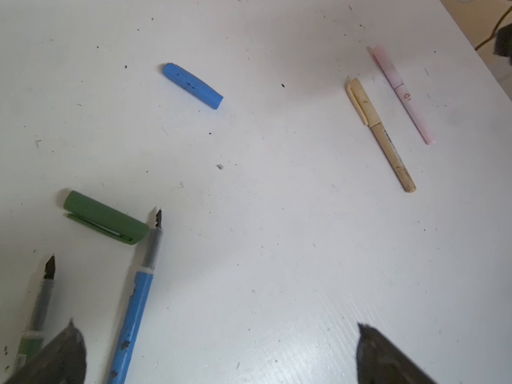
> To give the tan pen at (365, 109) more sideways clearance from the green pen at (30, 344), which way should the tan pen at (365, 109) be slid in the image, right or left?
right
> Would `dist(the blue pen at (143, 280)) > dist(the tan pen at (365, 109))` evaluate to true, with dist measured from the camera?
no
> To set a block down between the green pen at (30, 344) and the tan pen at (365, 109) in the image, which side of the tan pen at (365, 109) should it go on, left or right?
left
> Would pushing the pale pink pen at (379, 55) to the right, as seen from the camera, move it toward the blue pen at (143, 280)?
no
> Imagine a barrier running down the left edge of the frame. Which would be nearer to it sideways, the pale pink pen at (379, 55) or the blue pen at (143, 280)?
the blue pen
